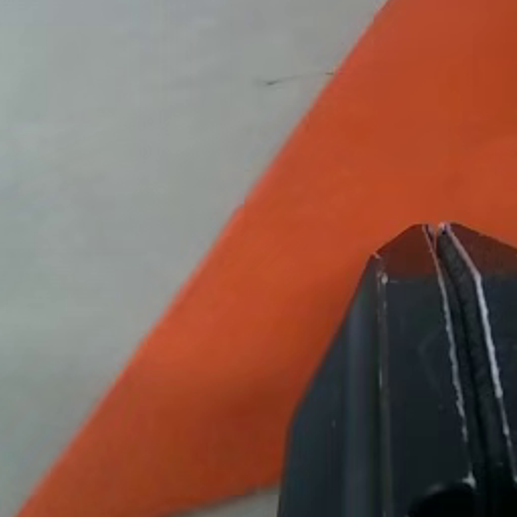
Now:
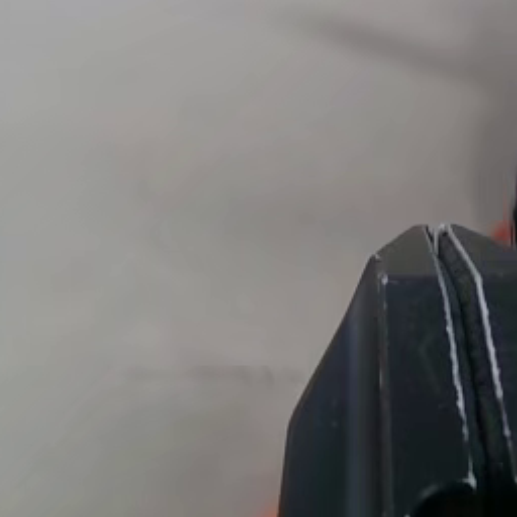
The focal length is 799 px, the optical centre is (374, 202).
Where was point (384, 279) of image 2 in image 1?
on the gripper
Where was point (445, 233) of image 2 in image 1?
on the gripper
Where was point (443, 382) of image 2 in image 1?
on the gripper
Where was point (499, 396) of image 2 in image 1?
on the gripper
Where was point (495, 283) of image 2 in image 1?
on the gripper
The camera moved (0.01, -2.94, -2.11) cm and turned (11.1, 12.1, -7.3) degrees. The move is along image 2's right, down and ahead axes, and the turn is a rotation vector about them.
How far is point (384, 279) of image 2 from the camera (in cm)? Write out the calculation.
Match in image 1: it moves with the camera, so can't triangulate
Depth by eye ≈ 7.3 cm
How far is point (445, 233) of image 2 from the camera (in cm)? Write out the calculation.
Match in image 1: it moves with the camera, so can't triangulate
Depth by eye ≈ 8.4 cm
